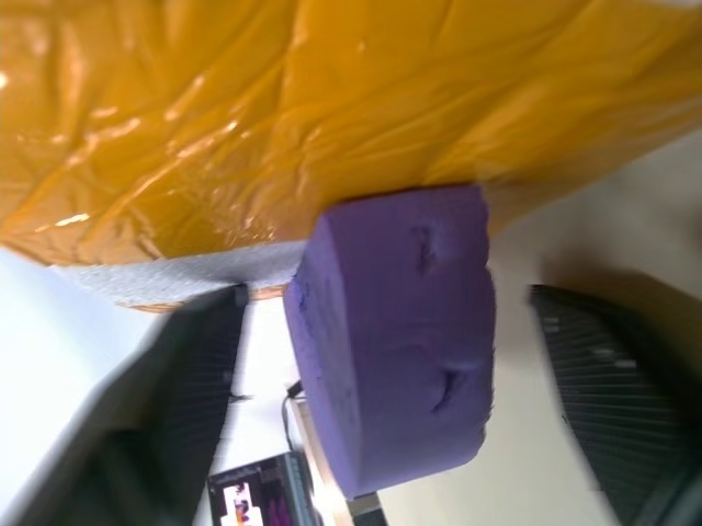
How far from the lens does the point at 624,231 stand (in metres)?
0.084

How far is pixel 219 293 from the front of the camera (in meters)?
0.091

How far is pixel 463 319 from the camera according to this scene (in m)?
0.069

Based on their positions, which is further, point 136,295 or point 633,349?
point 136,295

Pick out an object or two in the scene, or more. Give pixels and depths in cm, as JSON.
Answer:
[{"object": "purple block", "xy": [395, 361], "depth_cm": 6.9}]

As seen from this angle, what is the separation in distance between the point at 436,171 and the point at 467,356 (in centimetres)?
3.1

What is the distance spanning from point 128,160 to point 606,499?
9.2 centimetres

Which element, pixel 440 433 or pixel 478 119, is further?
pixel 440 433

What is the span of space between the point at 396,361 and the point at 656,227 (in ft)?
0.180

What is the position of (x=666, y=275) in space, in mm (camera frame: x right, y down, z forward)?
(59, 2, 79)

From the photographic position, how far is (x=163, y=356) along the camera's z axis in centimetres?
6.9

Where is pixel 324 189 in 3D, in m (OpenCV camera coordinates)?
(-0.004, -0.011, 0.063)

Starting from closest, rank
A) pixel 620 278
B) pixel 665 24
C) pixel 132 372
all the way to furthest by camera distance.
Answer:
pixel 665 24
pixel 132 372
pixel 620 278

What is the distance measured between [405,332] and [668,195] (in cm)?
5.3

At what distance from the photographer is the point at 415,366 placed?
0.070 metres

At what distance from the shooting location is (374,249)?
6.4 cm

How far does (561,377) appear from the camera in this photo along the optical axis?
8.9 centimetres

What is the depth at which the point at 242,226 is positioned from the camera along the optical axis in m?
0.069
